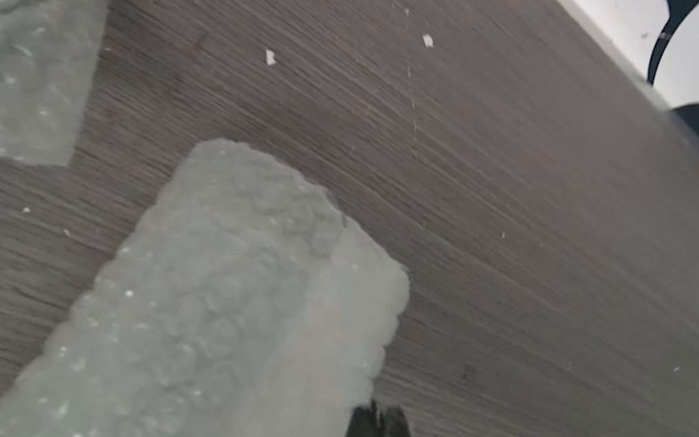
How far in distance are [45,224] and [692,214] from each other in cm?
45.5

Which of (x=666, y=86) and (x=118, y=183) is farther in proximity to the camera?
(x=666, y=86)

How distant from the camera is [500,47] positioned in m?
0.29

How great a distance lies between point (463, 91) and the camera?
27.0 centimetres

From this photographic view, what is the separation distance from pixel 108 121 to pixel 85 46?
0.04m

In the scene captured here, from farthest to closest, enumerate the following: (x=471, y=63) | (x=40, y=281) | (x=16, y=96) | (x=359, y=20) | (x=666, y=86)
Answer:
1. (x=666, y=86)
2. (x=471, y=63)
3. (x=359, y=20)
4. (x=40, y=281)
5. (x=16, y=96)

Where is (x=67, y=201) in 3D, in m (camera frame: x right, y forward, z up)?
(-0.099, 0.173, 0.007)

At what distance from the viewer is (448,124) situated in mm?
261

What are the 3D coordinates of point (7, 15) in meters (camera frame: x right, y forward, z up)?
(-0.086, 0.119, 0.048)

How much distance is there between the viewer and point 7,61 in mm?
124

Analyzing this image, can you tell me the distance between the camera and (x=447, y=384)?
243mm

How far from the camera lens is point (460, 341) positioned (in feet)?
0.81

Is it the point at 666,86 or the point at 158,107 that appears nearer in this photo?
the point at 158,107

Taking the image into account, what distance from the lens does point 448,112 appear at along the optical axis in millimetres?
262

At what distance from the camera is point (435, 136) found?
25.5cm

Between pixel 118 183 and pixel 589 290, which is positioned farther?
pixel 589 290

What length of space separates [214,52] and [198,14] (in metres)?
0.02

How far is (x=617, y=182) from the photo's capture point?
335 millimetres

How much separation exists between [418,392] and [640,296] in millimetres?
208

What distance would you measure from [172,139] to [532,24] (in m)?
0.25

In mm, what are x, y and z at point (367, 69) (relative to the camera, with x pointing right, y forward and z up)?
(10, 239, 74)

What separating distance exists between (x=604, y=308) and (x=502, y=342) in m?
0.10

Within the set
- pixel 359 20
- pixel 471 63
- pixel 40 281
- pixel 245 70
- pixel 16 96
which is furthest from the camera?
pixel 471 63
